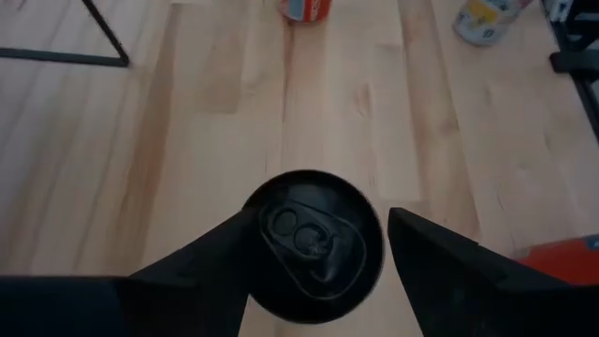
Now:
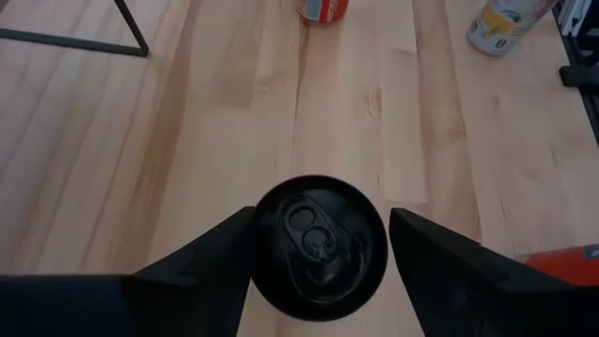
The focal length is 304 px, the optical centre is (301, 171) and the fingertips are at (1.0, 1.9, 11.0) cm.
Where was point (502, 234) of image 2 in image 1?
[500, 228]
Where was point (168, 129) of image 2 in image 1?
[153, 138]
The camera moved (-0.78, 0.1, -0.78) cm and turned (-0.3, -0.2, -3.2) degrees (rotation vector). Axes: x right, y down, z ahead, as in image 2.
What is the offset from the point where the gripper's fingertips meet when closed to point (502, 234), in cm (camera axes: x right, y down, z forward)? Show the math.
Match in image 1: (500, 228)
Lens distortion: small
Corrected for the turn = (500, 228) rotated by (0.3, 0.2, 3.2) degrees = (498, 238)
Disparity in x = 498 - 502 = -4 px, too small to triangulate
Depth by eye ≈ 28.6 cm
Right of the camera ≈ 19.1 cm
Down from the camera ≈ 6.0 cm
Offset = (right, down, depth) - fingertips = (19.1, 6.0, 28.6) - (1.0, 1.9, 11.0) = (18.1, 4.1, 17.6) cm
Would closing now pinch that exact spot? no
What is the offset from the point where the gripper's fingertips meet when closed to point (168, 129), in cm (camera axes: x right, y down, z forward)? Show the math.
Match in image 1: (153, 138)
Lens distortion: small, but the point shifts too little to triangulate reliably
Depth by eye ≈ 29.9 cm
Right of the camera = (x - centre x) × depth / focal length = (168 - 301) × 29.9 / 304 = -13.1 cm
Down from the camera = (y - centre y) × depth / focal length = (129 - 171) × 29.9 / 304 = -4.1 cm
Offset = (right, down, depth) - fingertips = (-13.1, -4.1, 29.9) - (1.0, 1.9, 11.0) = (-14.1, -6.0, 18.9) cm
Would closing now pinch that exact spot? no
